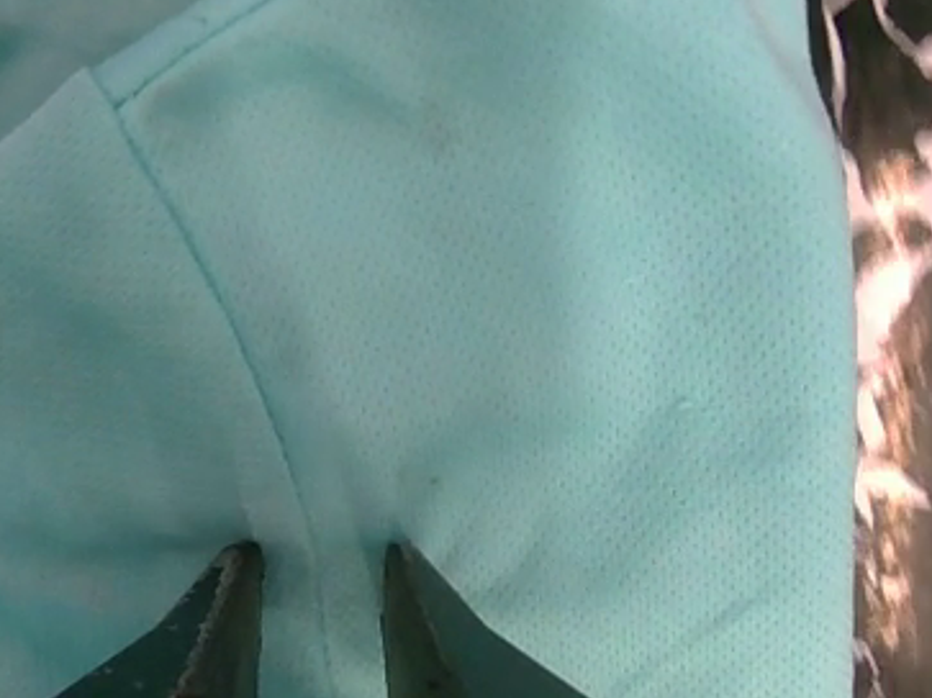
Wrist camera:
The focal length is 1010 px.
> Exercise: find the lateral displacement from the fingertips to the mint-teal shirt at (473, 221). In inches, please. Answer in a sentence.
The horizontal offset in the image from the tool tip to the mint-teal shirt at (473, 221) is 0.8 inches to the right.
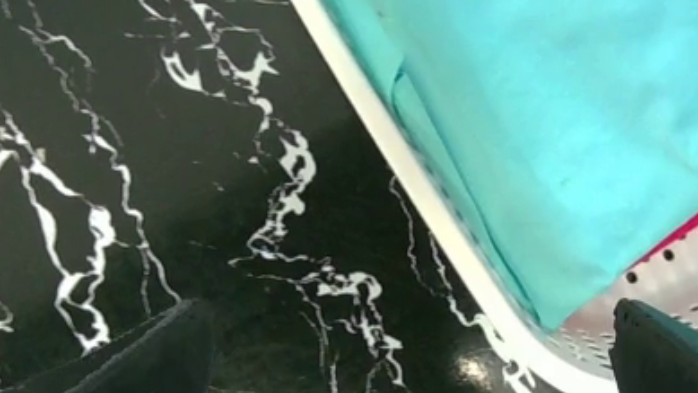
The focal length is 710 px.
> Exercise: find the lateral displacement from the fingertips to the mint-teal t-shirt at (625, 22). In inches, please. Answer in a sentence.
The horizontal offset in the image from the tool tip to the mint-teal t-shirt at (625, 22) is 3.9 inches to the right.
